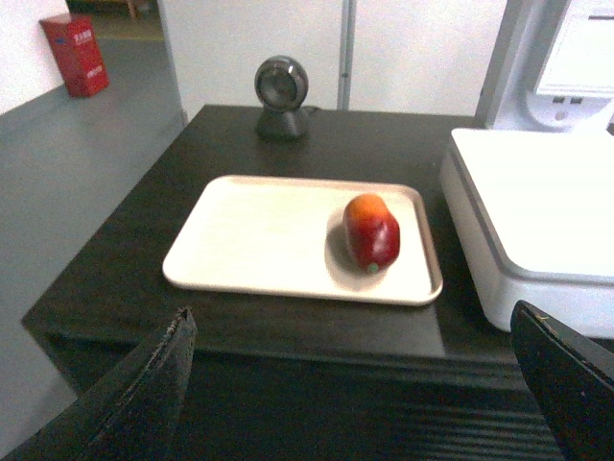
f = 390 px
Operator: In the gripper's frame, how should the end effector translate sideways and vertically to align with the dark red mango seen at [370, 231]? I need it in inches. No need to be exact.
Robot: Shift 2 inches to the right and 5 inches down.
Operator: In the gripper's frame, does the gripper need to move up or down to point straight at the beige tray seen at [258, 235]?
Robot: To aim directly at the beige tray seen at [258, 235], the end effector must shift, in its own frame, down.
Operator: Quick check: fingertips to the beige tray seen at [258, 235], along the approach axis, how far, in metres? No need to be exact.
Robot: 0.34 metres along the approach axis.
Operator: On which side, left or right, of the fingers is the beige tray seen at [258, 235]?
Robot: Left, that's it.
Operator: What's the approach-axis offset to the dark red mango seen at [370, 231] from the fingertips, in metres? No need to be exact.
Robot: 0.27 metres more.
